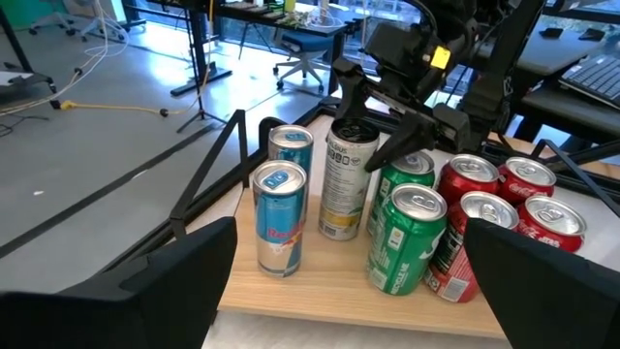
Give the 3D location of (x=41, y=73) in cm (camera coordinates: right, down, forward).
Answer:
(-240.2, -92.5, 274.3)

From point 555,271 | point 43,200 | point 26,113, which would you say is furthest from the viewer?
point 26,113

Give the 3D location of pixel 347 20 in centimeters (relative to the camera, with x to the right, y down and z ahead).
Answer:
(23.7, -108.2, 215.3)

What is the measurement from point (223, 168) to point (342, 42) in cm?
126.8

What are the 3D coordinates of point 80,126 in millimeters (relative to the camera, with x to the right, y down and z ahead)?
(-1732, -383, 2317)

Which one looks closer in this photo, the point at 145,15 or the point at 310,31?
the point at 310,31

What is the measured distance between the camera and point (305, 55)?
316.5 cm

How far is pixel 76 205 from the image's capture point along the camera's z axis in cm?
168.9

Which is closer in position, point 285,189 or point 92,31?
point 285,189

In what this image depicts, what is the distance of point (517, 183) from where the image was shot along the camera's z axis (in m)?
0.35

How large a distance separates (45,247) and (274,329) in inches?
65.16

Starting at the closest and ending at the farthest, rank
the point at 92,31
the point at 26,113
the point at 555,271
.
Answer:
the point at 555,271, the point at 26,113, the point at 92,31

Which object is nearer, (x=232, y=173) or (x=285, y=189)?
(x=285, y=189)

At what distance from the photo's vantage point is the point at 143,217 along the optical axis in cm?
165.6

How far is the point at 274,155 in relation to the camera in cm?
35.6

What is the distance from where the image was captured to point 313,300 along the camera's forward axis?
1.135ft

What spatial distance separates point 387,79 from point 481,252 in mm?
296

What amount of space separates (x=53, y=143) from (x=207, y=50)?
2084 millimetres

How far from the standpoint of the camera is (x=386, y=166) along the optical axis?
0.36 metres

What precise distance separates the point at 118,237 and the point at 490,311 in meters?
1.67

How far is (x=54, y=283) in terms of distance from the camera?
1.33 meters

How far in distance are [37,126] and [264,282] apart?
2792 millimetres

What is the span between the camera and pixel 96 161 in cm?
200.1
